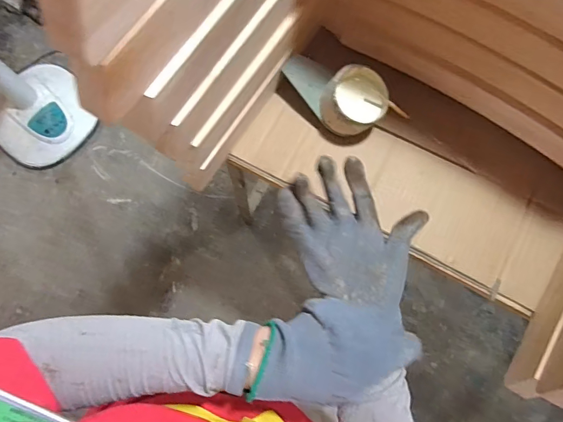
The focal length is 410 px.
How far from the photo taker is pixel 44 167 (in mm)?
1412

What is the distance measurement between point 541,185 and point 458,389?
950 mm

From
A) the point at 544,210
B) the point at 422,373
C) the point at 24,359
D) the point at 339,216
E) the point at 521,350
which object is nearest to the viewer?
the point at 24,359

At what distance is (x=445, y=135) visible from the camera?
2.059 ft

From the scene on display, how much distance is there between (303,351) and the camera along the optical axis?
30.8 centimetres

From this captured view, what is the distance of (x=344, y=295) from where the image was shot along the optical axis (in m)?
0.379

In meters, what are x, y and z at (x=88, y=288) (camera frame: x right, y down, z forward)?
(-0.620, 0.250, 1.310)

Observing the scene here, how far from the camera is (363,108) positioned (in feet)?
1.815

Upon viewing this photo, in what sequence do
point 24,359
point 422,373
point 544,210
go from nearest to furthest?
1. point 24,359
2. point 544,210
3. point 422,373

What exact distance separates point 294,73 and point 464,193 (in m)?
0.298

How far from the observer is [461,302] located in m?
1.337

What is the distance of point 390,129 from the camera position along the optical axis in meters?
0.588

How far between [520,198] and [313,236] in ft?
1.170

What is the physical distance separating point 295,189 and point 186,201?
104.5 centimetres

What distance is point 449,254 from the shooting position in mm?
572

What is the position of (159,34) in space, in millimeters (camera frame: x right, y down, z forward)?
(-90, -129, 306)

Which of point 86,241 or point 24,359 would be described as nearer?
point 24,359

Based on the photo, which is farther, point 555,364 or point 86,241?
point 86,241

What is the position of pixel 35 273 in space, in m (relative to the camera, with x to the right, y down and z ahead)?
(-0.802, 0.206, 1.326)

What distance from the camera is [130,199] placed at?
4.621 ft

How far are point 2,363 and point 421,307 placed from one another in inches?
50.41

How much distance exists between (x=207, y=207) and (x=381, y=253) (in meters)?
1.050

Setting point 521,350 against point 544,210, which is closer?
point 521,350
